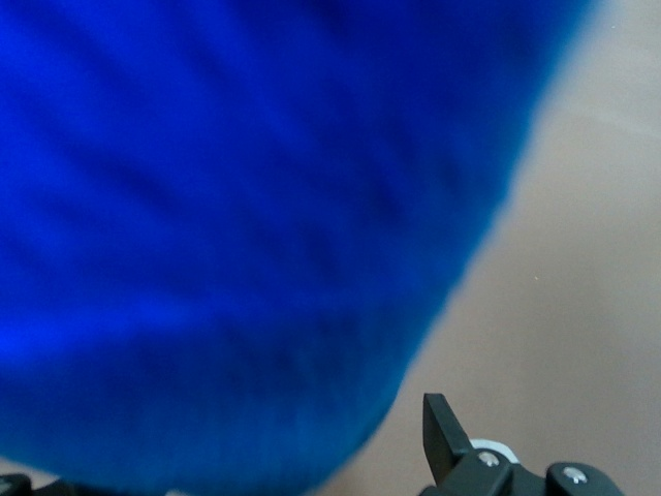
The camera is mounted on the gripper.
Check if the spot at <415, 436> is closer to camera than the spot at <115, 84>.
No.
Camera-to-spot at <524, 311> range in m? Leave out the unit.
0.340
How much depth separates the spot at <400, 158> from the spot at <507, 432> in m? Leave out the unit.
0.051
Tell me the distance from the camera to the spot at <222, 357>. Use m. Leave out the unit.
0.219
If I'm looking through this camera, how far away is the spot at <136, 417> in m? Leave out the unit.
0.193
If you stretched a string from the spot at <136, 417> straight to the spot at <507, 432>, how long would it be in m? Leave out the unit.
0.242
